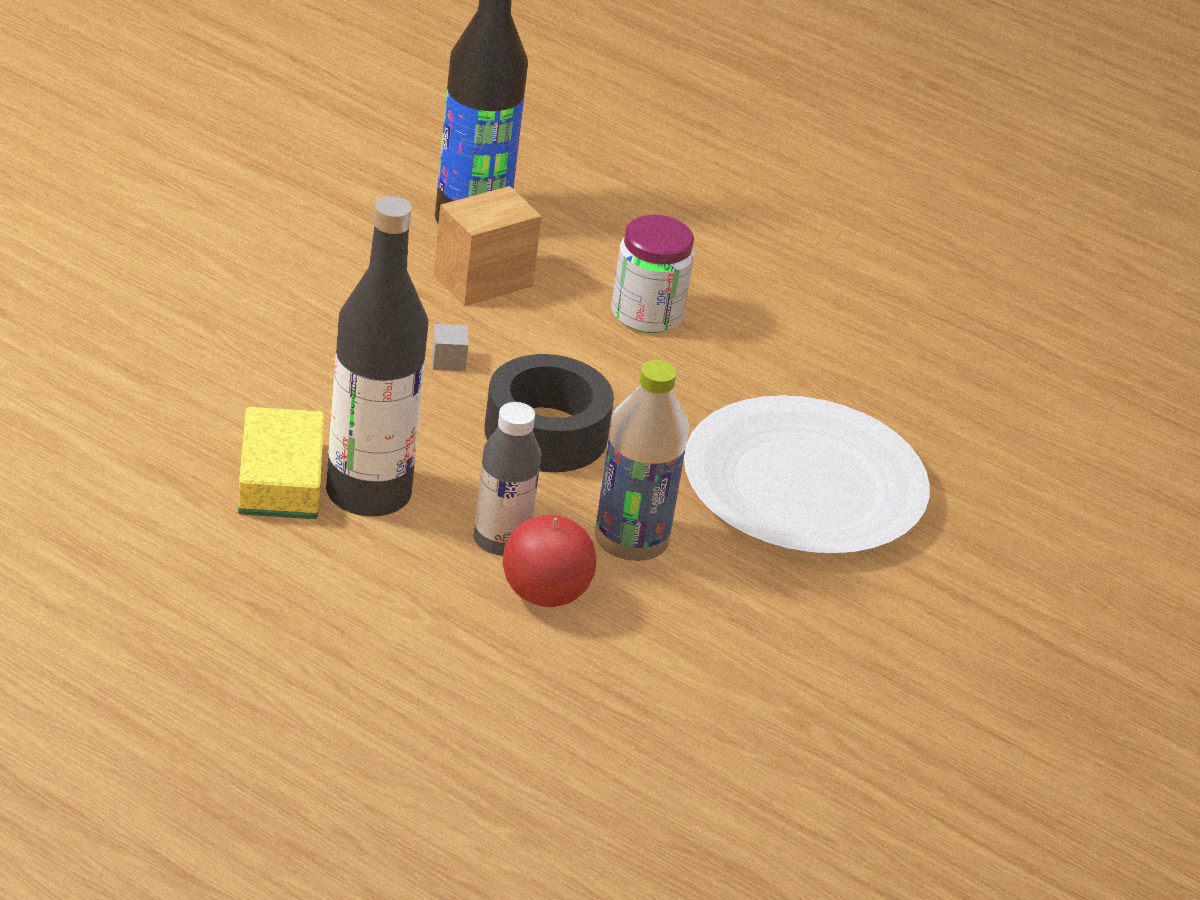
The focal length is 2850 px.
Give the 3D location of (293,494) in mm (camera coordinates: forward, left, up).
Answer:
(2465, 265, -38)

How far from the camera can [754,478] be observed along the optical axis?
259.5 centimetres

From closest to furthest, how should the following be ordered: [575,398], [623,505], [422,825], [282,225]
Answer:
[422,825] < [623,505] < [575,398] < [282,225]

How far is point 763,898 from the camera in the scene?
2196mm

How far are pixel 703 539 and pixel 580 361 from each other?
221 mm

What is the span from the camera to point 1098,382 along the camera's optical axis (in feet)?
9.128

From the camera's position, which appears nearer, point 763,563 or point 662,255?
point 763,563

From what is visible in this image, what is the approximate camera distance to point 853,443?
2646mm

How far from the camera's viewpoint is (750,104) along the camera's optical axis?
311.4cm

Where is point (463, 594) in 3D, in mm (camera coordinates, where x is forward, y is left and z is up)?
(2430, 116, -123)

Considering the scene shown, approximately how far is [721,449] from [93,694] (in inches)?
25.30

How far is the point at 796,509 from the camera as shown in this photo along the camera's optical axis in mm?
2567

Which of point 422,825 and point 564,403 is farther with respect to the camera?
point 564,403

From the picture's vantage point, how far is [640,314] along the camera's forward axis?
107.87 inches

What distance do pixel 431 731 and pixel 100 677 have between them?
271 millimetres

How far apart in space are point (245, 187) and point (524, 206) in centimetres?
30.9

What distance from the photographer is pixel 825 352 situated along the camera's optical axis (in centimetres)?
276.8
